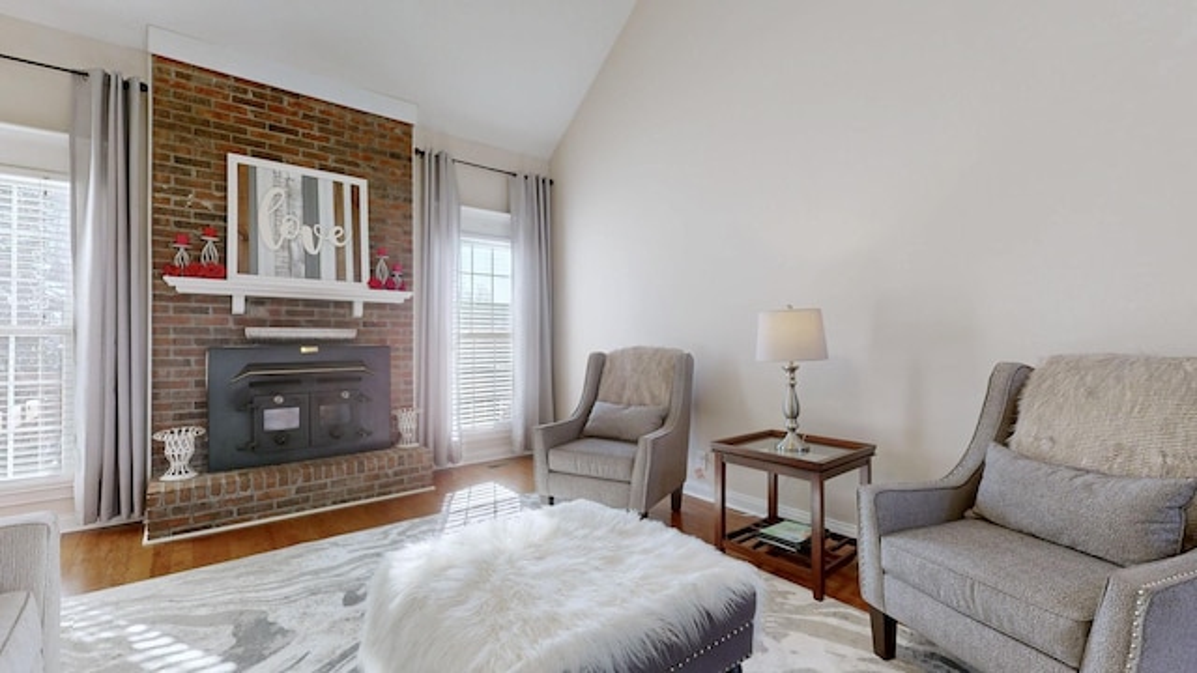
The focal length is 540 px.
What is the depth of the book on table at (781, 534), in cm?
266.9
